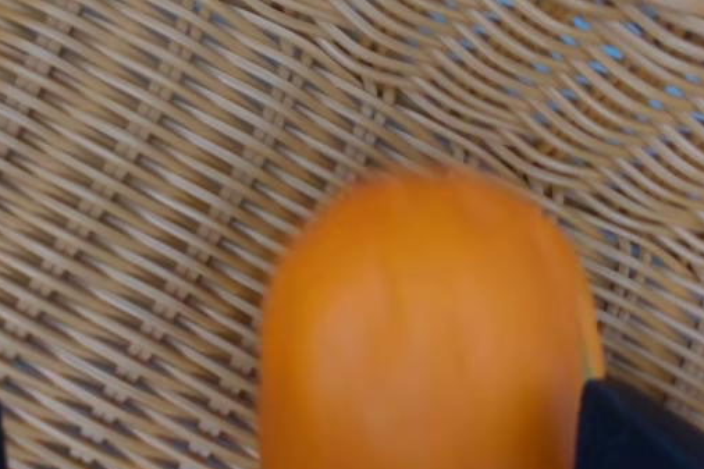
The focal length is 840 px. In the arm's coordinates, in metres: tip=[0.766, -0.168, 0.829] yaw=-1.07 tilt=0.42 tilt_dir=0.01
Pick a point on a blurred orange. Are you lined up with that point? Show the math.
Blurred orange: pixel (430, 352)
Spot straight below the gripper: (242, 375)
Offset right in the image ≈ 0.025 m
Offset up in the image ≈ 0.008 m
Image right, in the arm's axes = (cos(yaw), sin(yaw)) = (cos(-1.07), sin(-1.07)) = (0.480, -0.877)
Image up, in the arm's axes = (-sin(yaw), cos(yaw)) = (0.877, 0.480)
Move = offset right × image right + offset up × image up = 0.025 × (0.480, -0.877) + 0.008 × (0.877, 0.480) = (0.019, -0.018) m
Target = tip + move = (0.766, -0.168) + (0.019, -0.018) = (0.785, -0.186) m
Length of the move = √(0.019² + (-0.018)²) = 0.026 m
Lined up (within 0.02 m)? 0.026 ≥ 0.02, so no
